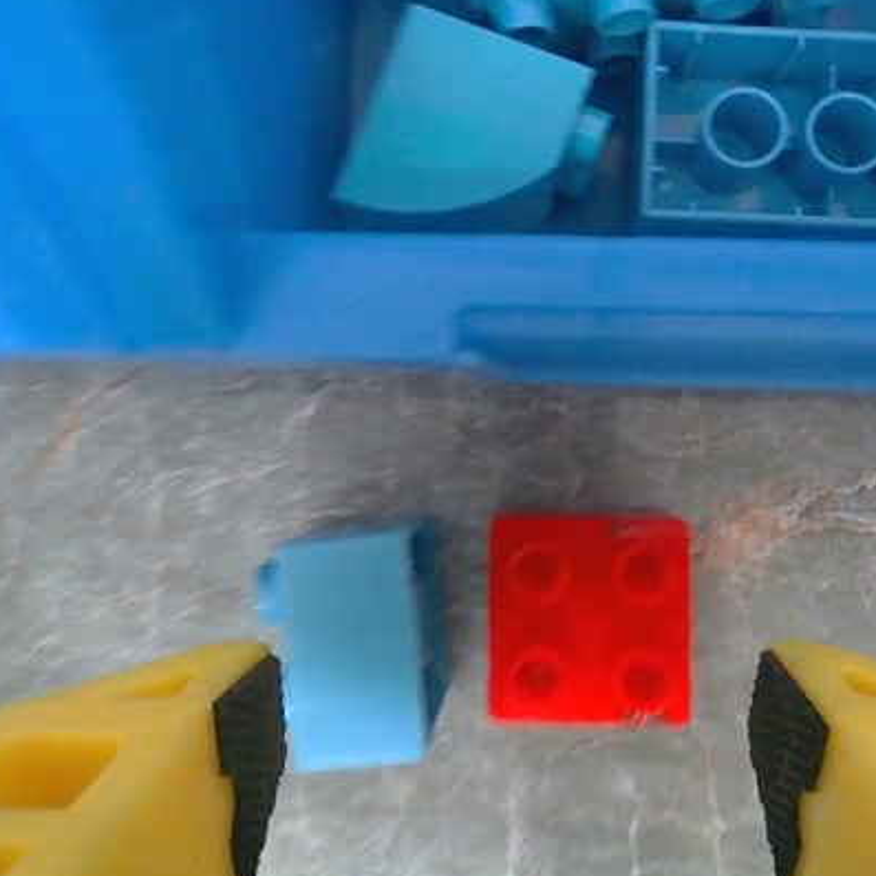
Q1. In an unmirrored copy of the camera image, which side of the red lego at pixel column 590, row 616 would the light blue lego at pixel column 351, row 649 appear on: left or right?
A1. left

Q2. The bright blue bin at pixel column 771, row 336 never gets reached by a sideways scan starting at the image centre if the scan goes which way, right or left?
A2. left

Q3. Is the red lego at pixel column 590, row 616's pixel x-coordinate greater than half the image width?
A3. yes

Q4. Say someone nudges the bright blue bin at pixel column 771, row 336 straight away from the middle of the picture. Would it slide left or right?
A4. right

